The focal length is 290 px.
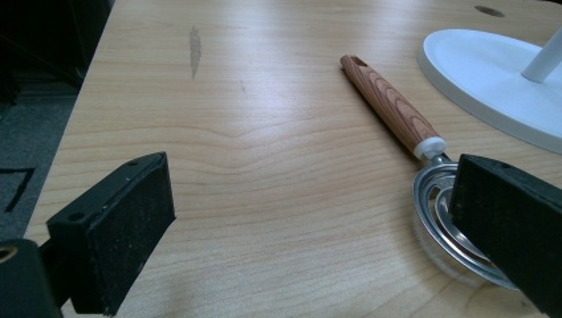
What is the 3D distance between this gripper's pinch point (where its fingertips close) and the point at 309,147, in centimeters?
6.5

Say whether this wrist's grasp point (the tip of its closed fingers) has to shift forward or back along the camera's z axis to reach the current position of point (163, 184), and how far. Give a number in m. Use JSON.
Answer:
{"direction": "back", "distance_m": 0.028}

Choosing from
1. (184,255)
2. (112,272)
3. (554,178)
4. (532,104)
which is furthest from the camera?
(532,104)

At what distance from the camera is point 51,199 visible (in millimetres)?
128

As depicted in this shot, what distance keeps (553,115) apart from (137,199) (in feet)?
0.984

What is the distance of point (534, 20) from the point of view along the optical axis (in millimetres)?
461

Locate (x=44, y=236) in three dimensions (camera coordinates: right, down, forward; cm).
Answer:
(-9.1, 3.0, 10.9)

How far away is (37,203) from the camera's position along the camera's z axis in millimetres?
126

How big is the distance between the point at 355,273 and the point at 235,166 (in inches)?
3.16

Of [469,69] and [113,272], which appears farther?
[469,69]

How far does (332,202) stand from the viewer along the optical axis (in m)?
0.149

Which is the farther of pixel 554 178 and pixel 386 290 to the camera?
pixel 554 178

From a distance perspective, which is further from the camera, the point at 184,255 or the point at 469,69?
the point at 469,69

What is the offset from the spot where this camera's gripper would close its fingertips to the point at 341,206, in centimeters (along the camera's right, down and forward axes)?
(2.1, 2.2, 3.7)

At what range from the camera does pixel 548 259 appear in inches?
2.66

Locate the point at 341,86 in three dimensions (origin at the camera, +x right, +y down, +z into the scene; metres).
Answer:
(0.048, -0.058, 0.230)

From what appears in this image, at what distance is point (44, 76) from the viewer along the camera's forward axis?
1066 millimetres

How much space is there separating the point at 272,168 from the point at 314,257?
0.177 feet

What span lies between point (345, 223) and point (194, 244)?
0.071 metres

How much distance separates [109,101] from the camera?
180mm

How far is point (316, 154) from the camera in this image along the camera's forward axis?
6.77 inches

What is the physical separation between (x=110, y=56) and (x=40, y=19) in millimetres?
1019

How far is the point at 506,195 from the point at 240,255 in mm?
96

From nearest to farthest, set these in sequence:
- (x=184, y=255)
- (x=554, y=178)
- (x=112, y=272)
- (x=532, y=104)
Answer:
(x=112, y=272)
(x=184, y=255)
(x=554, y=178)
(x=532, y=104)

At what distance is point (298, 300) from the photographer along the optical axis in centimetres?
11.3

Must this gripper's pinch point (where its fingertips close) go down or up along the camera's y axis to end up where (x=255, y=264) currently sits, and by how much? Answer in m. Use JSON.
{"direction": "down", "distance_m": 0.042}

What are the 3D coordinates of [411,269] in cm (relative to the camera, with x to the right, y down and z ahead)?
(5.9, 5.0, 12.9)
